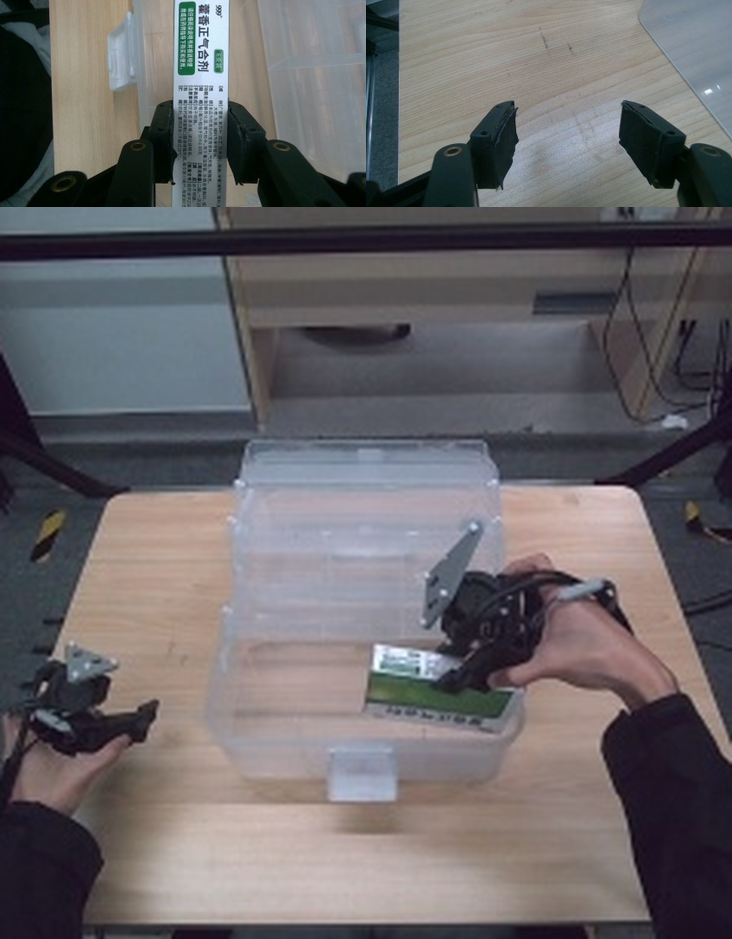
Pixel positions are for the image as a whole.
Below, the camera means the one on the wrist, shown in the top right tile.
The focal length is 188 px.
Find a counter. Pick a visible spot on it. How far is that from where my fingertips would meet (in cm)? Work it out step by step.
Where the fingertips would meet: pixel (566, 114), depth ≈ 11.2 cm
Counter: pixel (473, 56), depth ≈ 18.6 cm
Ahead = object depth - fingertip depth = 18.6 - 11.2 = 7.4 cm
Right of the fingertips ≈ -8.6 cm
Down from the fingertips ≈ -5.3 cm
Distance = sqrt(ahead^2 + right^2 + down^2) = sqrt(7.4^2 + (-8.6)^2 + (-5.3)^2) = 12.5 cm
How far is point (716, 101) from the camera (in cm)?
14.3
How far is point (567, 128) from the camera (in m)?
0.146
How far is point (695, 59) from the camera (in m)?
0.159
